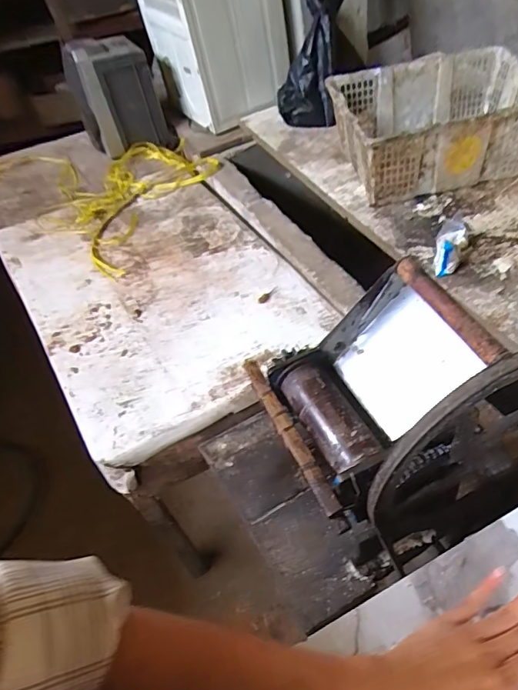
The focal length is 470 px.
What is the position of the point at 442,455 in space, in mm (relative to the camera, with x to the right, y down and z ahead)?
(184, 111, 442)

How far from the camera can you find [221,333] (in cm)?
101.7

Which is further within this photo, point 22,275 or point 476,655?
point 22,275

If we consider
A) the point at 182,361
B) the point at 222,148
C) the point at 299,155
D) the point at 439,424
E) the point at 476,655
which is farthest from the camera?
the point at 222,148

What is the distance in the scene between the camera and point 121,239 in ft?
4.37

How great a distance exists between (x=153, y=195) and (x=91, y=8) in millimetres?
1549

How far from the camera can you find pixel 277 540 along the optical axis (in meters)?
0.65

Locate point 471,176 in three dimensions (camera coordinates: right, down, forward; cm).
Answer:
(51.4, -39.5, 115.5)

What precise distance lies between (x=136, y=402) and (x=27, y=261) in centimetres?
60.8

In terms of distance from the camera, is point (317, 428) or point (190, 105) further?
point (190, 105)

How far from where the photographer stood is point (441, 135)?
1073 millimetres

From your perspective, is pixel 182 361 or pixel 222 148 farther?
pixel 222 148

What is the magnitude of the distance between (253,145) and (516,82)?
2.401ft

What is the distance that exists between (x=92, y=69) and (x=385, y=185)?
37.61 inches

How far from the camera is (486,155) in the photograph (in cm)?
112.8

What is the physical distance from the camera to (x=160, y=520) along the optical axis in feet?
3.33

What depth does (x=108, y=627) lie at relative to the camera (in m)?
0.27

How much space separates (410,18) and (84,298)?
1529 mm

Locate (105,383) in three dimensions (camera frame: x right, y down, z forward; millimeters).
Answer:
(-286, 84, 967)

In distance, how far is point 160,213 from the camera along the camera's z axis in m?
1.38

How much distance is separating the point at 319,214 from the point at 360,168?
453mm

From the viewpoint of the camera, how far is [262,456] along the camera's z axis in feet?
2.50

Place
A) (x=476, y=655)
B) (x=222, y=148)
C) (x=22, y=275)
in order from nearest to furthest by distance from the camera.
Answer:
(x=476, y=655) < (x=22, y=275) < (x=222, y=148)
